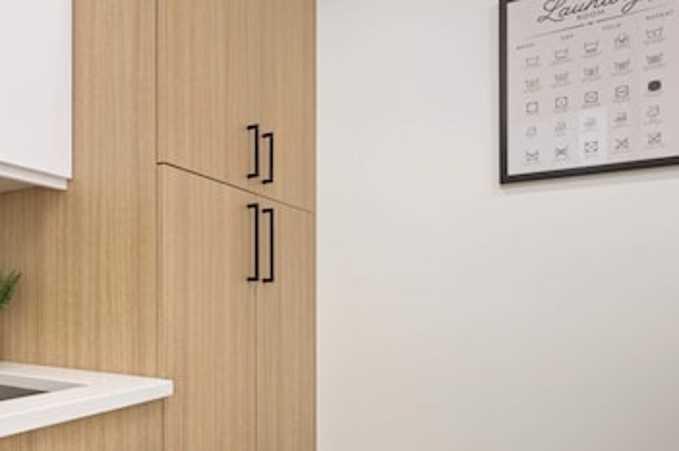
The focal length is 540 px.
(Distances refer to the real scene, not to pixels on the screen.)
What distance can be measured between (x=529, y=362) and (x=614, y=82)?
0.80 m

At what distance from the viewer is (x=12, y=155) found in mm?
1152

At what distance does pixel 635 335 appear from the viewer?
161 cm

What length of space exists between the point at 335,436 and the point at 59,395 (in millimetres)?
1182

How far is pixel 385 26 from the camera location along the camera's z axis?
200 centimetres

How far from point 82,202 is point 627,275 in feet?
4.79

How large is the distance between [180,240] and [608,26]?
1.30 metres

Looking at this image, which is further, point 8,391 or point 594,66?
point 594,66

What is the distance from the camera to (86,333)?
1.23 m

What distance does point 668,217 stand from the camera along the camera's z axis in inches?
64.2

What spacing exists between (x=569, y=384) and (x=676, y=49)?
0.91m

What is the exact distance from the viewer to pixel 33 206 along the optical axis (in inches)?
53.3

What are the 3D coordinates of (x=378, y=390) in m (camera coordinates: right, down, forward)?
(0.12, 0.56, 1.85)

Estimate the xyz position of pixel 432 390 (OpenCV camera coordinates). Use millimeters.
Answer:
(286, 536, 1783)

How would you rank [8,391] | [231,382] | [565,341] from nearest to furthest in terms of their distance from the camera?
[8,391], [231,382], [565,341]

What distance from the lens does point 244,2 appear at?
5.39 feet

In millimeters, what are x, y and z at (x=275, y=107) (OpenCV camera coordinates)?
(-217, -365, 1774)

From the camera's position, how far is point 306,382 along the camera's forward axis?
73.5 inches

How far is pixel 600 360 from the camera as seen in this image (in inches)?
64.3

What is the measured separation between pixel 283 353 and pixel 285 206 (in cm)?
48

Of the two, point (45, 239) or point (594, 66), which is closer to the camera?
point (45, 239)

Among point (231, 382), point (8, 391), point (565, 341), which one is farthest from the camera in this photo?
point (565, 341)
